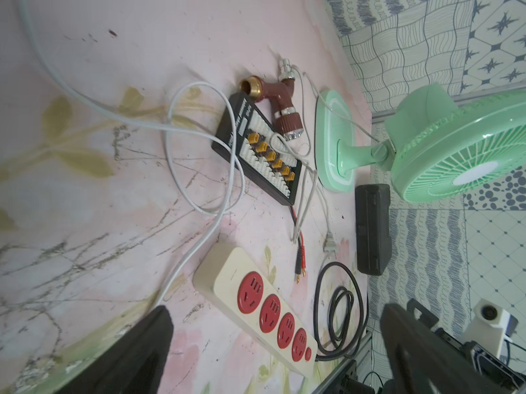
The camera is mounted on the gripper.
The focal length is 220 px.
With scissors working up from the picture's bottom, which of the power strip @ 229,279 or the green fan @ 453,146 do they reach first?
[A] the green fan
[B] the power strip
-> B
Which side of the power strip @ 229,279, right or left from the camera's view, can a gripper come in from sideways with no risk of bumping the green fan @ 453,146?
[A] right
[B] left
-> B
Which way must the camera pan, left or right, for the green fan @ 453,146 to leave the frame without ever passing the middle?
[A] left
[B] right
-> A
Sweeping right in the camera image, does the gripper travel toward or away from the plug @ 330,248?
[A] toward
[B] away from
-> A
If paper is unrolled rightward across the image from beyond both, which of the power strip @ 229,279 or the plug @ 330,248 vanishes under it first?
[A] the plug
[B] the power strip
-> B
